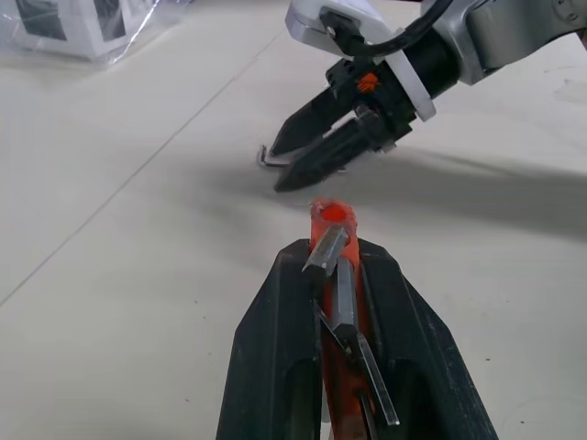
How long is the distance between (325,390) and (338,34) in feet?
0.547

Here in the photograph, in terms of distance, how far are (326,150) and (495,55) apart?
0.356ft

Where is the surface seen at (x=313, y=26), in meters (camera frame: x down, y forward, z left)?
(-0.102, 0.186, -0.010)

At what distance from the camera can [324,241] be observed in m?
0.072

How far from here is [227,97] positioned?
0.358m

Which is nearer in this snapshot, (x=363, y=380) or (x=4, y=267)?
(x=363, y=380)

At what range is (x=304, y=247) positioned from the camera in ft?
0.274

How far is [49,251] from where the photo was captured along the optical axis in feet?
0.727

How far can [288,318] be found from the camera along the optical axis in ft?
0.204

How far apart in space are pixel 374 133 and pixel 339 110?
0.128 ft

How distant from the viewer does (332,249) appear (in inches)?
2.75

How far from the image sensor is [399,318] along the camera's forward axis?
65 mm

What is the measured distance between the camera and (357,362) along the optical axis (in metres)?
0.062

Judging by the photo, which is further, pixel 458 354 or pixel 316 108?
pixel 316 108

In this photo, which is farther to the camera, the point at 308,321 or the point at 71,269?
the point at 71,269

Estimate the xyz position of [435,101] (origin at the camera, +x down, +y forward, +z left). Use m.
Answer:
(-0.118, 0.352, -0.138)

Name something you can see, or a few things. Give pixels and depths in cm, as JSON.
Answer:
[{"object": "small hook", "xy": [265, 157], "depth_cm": 28.4}, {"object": "hex key holder", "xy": [333, 240], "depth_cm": 7.2}]
